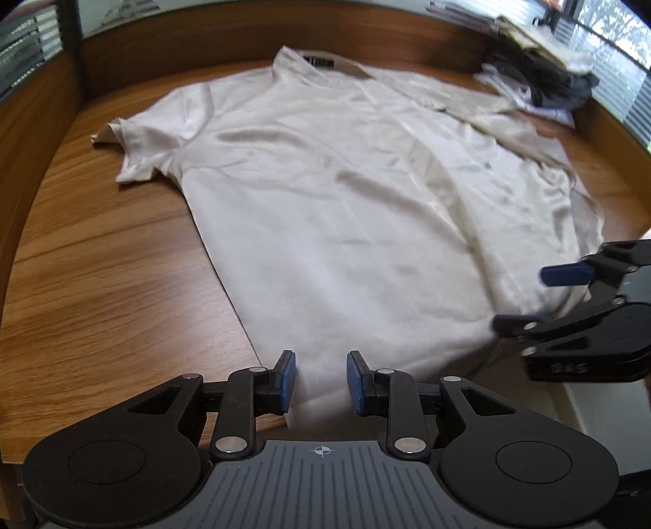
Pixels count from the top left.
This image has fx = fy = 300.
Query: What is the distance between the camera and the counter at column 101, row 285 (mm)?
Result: 157 millimetres or so.
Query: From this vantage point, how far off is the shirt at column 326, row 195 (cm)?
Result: About 21.6 centimetres from the camera.
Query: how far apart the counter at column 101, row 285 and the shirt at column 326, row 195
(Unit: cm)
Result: It comes to 17.0 centimetres.
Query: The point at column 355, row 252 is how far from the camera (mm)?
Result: I'd estimate 191 millimetres.
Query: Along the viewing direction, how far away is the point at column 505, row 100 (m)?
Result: 0.395 metres, roughly.
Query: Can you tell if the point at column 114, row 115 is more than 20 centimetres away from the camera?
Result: Yep
